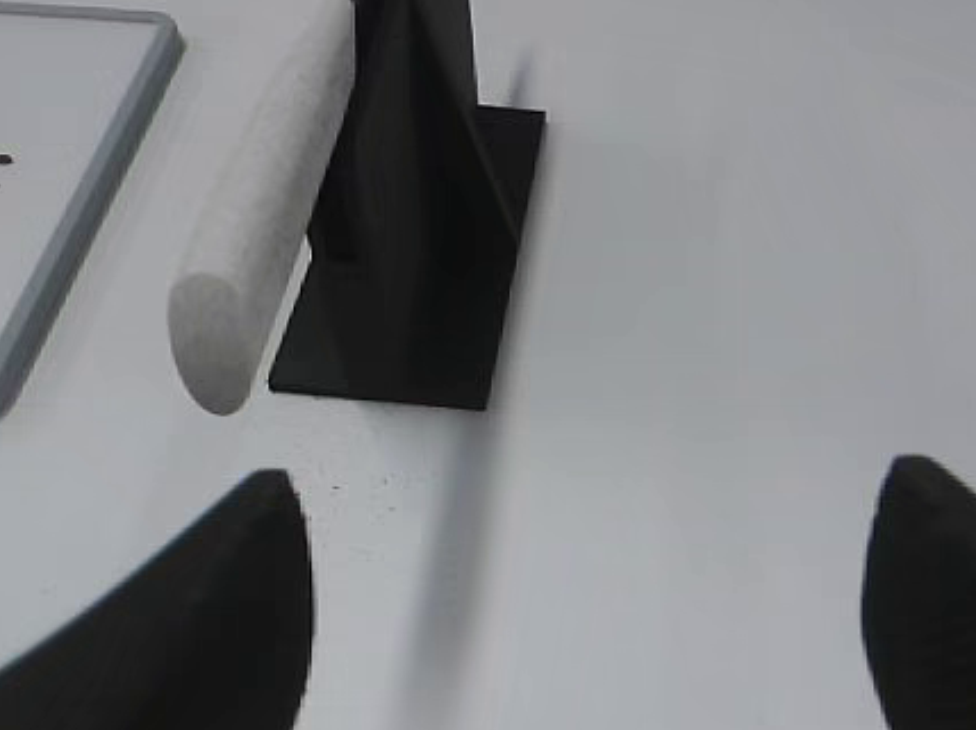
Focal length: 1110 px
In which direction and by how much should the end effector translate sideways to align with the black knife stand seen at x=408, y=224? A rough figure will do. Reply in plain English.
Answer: The lateral move that lines the hand up with the black knife stand seen at x=408, y=224 is 6 centimeters left.
